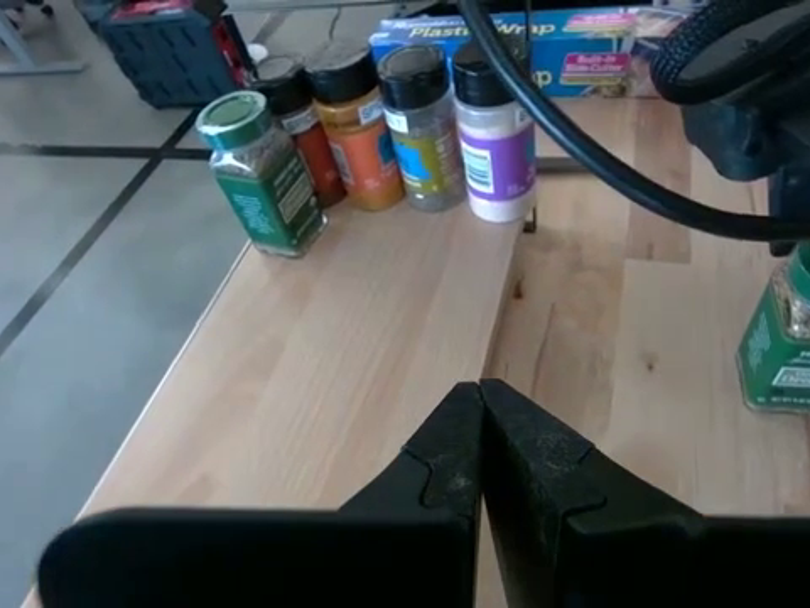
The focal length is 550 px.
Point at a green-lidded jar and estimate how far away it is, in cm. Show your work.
Pixel: (255, 162)
Edge pixels: (222, 96), (301, 255)
Span in pixels = sqrt((301 - 222)^2 + (255 - 96)^2) = 178 px
Real span ≈ 11.2 cm
Distance = focal length * real span / span in pixels = 550 * 11.2 / 178 = 34.6 cm
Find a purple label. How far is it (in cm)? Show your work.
Pixel: (498, 159)
Edge pixels: (467, 167), (534, 160)
Span in pixels = sqrt((534 - 467)^2 + (167 - 160)^2) = 67 px
Real span ≈ 4.2 cm
Distance = focal length * real span / span in pixels = 550 * 4.2 / 67 = 34.5 cm
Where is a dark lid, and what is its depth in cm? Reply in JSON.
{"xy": [412, 73], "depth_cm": 32.0}
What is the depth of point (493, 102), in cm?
30.5
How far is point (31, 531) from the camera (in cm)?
124.9
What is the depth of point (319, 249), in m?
0.39
